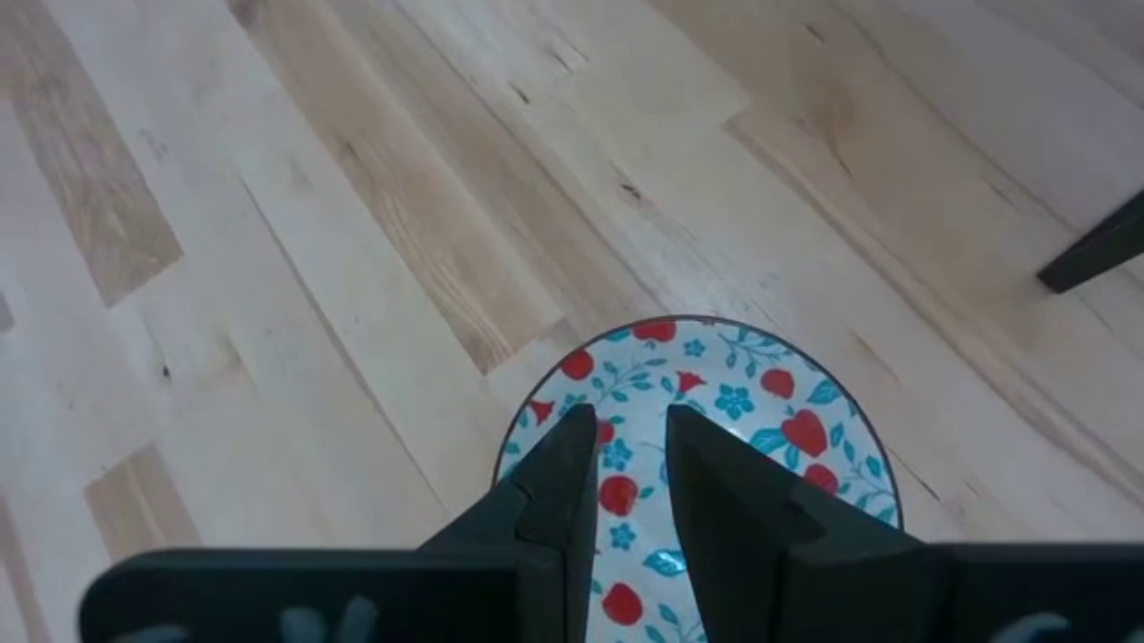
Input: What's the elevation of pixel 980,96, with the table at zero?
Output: approximately 0.0 cm
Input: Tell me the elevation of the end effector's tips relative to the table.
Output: approximately 12.7 cm
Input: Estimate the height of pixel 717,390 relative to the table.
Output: approximately 2.5 cm
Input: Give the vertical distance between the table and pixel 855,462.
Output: approximately 4.9 cm
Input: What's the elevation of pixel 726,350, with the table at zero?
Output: approximately 4.7 cm
